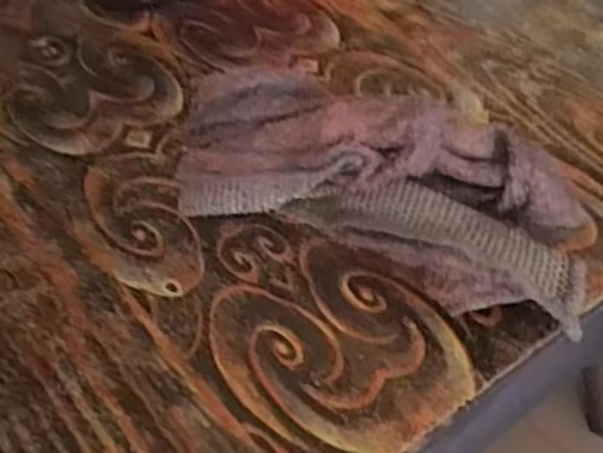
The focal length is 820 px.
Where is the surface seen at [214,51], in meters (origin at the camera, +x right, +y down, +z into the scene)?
(-0.048, -0.096, 0.451)

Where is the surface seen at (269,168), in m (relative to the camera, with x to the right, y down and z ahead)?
(-0.013, -0.023, 0.320)

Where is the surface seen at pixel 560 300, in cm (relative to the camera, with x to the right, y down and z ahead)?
(9.1, 2.6, 28.5)

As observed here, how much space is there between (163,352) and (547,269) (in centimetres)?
14.3

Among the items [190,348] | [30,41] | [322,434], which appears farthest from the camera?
[30,41]

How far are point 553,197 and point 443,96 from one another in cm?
12.4

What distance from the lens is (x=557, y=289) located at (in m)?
0.288

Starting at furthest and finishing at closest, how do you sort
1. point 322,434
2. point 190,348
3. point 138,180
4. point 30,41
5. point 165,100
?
point 30,41 → point 165,100 → point 138,180 → point 190,348 → point 322,434

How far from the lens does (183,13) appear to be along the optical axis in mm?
480

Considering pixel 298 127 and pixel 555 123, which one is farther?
pixel 555 123

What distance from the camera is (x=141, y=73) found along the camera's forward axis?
1.439ft

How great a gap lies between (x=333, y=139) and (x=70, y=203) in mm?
128

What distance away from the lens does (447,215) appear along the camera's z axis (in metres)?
0.308

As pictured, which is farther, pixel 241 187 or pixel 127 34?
pixel 127 34

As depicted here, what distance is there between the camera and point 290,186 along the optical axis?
32.1 centimetres

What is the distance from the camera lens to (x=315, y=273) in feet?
1.074

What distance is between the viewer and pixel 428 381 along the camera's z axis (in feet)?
0.949

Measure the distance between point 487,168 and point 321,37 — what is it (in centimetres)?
17.7

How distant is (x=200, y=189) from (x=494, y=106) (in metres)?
0.166

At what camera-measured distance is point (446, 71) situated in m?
0.432

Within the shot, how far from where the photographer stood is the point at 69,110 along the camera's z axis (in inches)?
16.35

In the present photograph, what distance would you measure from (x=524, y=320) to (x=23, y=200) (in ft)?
0.725

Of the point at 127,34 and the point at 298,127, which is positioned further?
the point at 127,34
